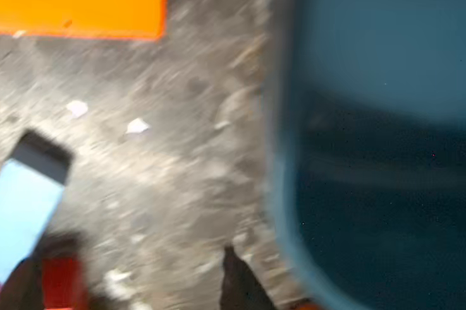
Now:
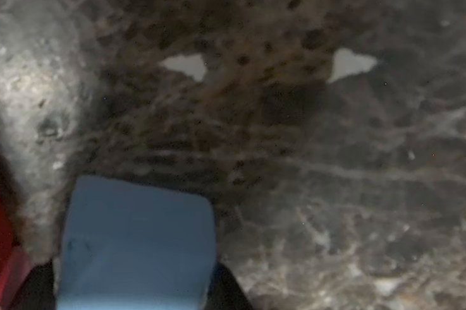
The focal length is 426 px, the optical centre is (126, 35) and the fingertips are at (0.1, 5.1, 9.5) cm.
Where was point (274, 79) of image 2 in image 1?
[108, 123]
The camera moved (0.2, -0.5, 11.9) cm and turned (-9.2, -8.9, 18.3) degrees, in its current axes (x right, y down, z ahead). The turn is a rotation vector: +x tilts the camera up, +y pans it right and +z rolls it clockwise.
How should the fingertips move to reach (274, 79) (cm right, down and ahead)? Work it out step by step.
In image 1: (108, 123)
Lens distortion: small, but non-square pixels can throw off triangulation
Depth ≈ 7.7 cm
Right of the camera = (x - centre x) × depth / focal length = (274 - 126) × 7.7 / 426 = 2.7 cm
Down from the camera = (y - centre y) × depth / focal length = (79 - 35) × 7.7 / 426 = 0.8 cm
Offset = (right, down, depth) - fingertips = (2.7, 0.8, 7.7) - (0.1, 5.1, 9.5) = (2.6, -4.3, -1.8) cm
Is that point where the fingertips would close? no
